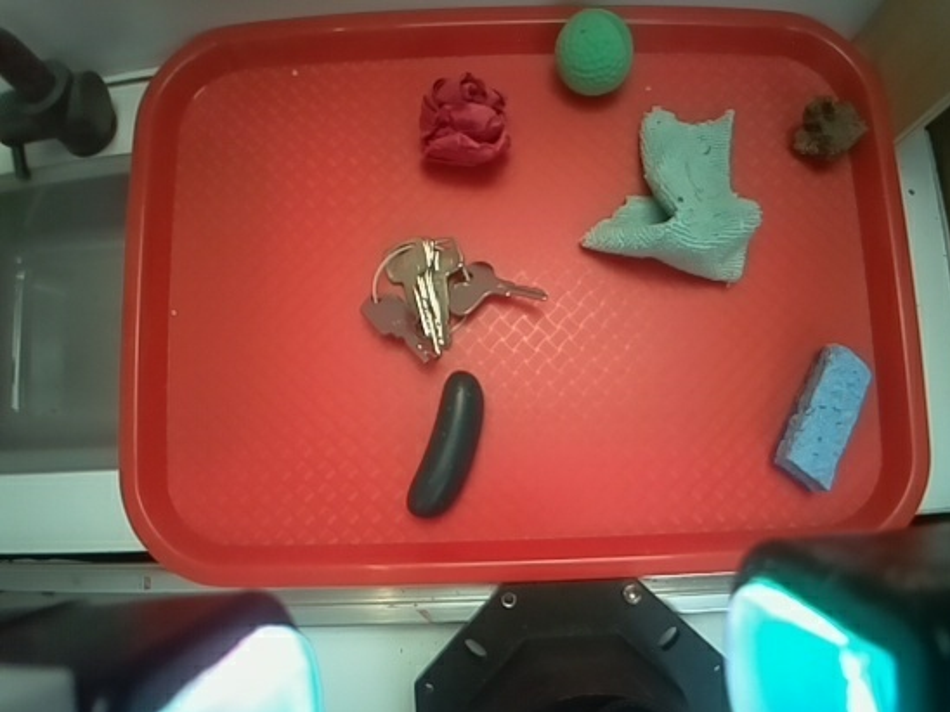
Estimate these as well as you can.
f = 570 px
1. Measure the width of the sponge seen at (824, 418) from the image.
Approximately 3.0 cm.
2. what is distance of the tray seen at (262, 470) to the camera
Approximately 28.1 cm.
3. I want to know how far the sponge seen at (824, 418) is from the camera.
Approximately 27.6 cm.
